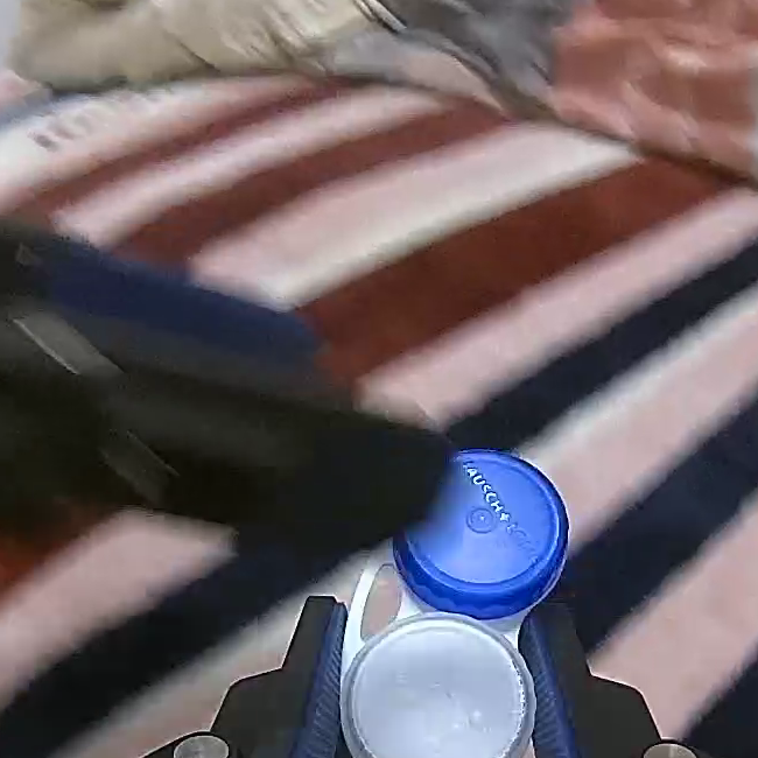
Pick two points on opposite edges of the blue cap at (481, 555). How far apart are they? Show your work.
Actual size ≈ 2.8 cm
Opposite edges: (443, 611), (540, 471)
Size in the image = √((540 − 443)² + (611 − 471)²) = 170 px
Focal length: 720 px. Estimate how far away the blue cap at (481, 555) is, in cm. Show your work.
Distance = focal length × actual size / size in the image = 720 × 2.8 / 170 = 11.9 cm
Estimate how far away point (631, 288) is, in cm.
32.2
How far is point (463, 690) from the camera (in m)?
0.104
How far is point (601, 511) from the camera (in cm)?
23.3
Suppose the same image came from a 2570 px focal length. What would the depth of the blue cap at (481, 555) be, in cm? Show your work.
Distance = focal length × actual size / size in the image = 2570 × 2.8 / 170 = 42.3 cm
